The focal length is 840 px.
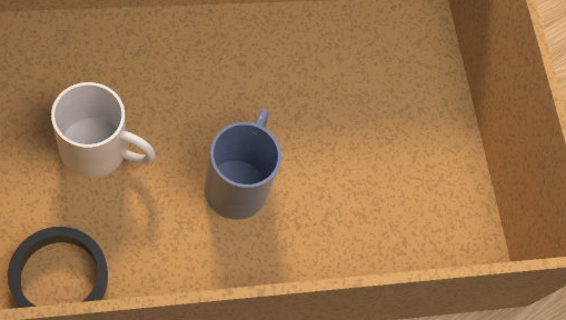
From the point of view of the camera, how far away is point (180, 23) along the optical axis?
0.971 m

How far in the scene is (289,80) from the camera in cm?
96.4

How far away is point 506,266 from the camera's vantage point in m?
0.734

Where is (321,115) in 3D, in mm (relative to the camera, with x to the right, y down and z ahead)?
(44, -51, 953)

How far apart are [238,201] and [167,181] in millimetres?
98

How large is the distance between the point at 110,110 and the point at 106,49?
0.101 m

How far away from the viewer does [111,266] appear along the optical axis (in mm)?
849

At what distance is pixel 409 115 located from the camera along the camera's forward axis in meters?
0.971

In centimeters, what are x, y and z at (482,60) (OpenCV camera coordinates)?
(22.6, -11.3, 95.9)

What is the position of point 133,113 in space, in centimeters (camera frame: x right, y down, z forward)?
(-16.3, -5.1, 91.9)

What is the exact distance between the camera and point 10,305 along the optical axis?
0.819 metres

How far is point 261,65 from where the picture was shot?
0.967m

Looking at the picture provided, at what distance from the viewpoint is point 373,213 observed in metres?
0.916

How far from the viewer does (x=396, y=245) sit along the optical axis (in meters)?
0.906
